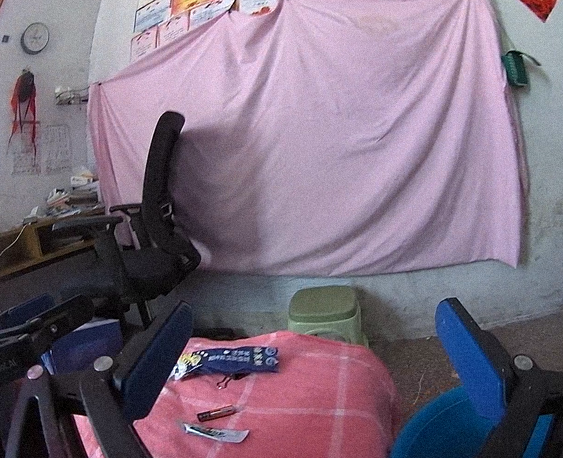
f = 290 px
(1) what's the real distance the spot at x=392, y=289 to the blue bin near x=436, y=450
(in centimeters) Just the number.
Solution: 81.5
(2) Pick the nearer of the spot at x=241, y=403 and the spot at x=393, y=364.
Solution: spot at x=241, y=403
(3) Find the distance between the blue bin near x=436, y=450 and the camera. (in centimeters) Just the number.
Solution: 22.3
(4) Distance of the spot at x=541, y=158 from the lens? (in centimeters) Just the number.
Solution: 71.6
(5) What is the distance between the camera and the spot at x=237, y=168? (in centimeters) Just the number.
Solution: 104.7
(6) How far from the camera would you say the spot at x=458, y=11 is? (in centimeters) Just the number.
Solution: 66.6
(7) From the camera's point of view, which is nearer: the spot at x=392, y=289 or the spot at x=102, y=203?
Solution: spot at x=392, y=289
